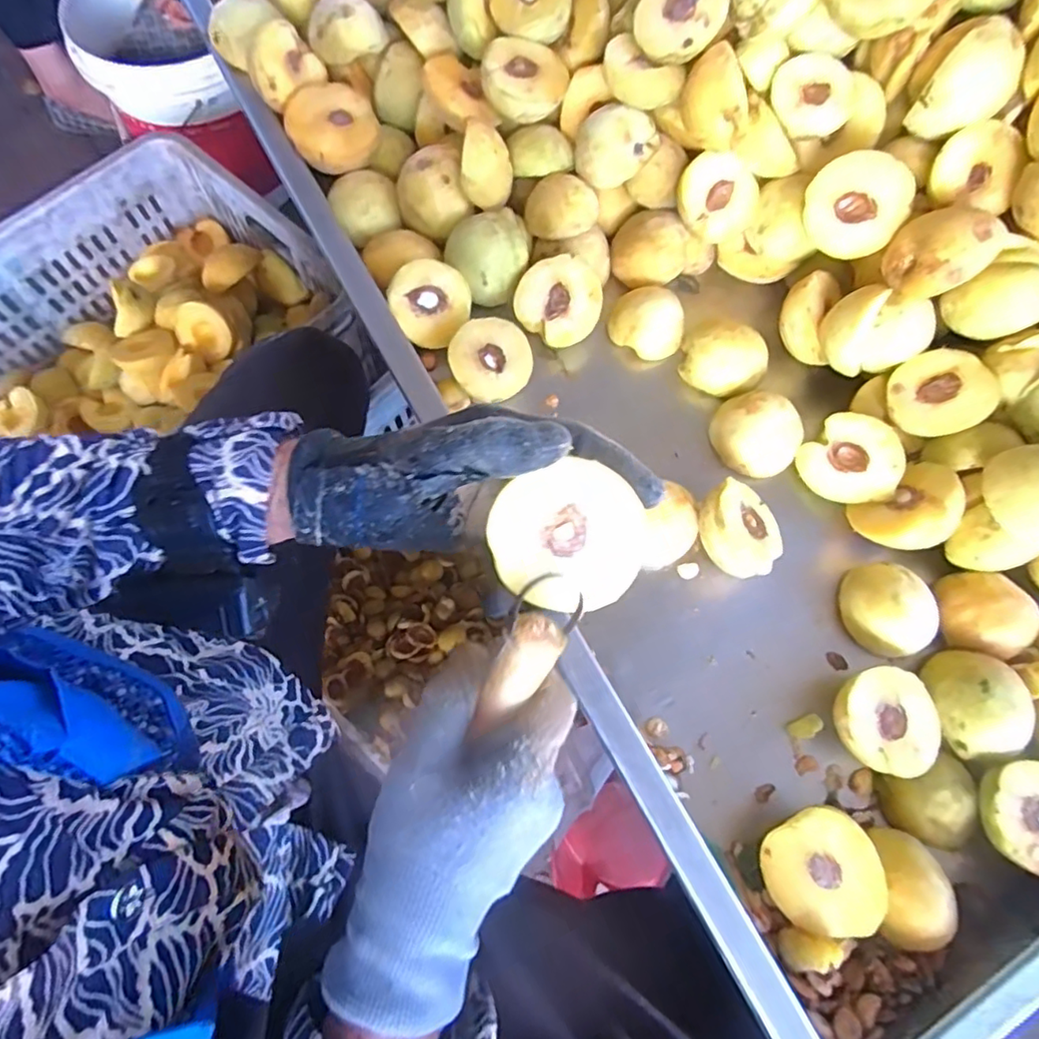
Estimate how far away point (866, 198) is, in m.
0.423
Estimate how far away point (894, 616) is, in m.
0.400
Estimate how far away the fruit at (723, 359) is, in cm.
48.3
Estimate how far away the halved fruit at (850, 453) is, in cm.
44.7
